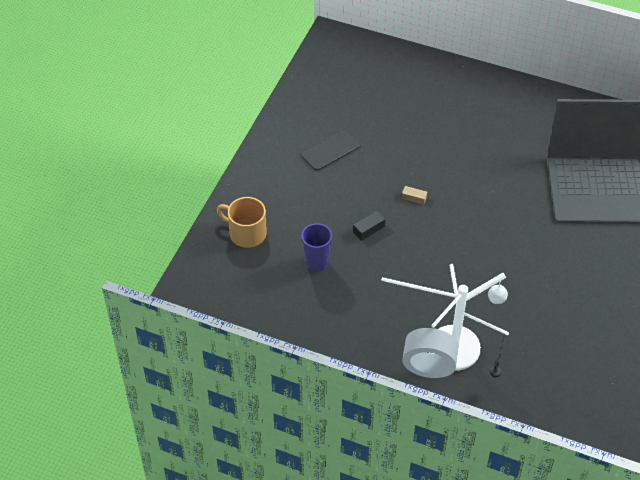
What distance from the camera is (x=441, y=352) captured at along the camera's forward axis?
2499mm

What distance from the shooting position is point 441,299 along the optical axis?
2.90 meters

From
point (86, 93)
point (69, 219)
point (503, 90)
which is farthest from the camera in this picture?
point (86, 93)

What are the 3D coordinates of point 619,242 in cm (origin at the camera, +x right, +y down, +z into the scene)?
(70.9, 0.6, 300.1)

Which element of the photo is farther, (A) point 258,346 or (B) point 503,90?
(B) point 503,90

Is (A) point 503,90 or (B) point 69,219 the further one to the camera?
(B) point 69,219

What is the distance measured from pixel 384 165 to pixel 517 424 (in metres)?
0.91

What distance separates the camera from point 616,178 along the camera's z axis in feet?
10.19

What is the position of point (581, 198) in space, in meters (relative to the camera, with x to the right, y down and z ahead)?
(0.633, -0.101, 3.068)

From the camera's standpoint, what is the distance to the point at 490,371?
271.5 cm

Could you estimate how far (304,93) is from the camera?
10.833 ft

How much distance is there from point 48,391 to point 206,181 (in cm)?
89.3

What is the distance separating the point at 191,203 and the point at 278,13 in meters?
0.94

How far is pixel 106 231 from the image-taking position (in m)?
4.00

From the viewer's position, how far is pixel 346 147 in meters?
3.17

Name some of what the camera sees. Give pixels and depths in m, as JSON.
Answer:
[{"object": "phone", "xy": [330, 150], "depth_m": 3.168}, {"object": "cup", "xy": [316, 246], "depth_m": 2.856}]

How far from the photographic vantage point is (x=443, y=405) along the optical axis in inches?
97.42

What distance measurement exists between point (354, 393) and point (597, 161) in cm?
98.0
